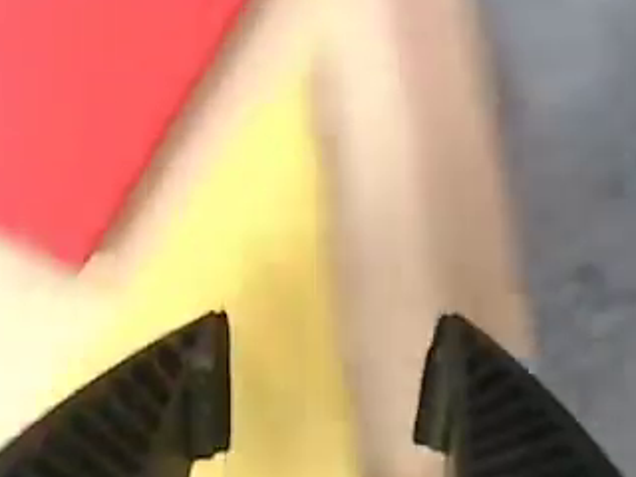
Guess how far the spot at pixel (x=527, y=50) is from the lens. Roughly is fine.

about 137 mm

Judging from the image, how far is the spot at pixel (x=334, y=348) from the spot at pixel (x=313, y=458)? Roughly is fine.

about 17 mm

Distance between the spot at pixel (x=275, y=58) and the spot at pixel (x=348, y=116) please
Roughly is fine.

about 14 mm

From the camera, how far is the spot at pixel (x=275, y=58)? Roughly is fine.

about 129 mm

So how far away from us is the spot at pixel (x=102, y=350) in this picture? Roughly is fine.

about 141 mm

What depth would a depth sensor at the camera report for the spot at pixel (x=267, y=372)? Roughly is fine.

about 139 mm

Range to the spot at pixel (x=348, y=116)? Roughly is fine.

about 132 mm

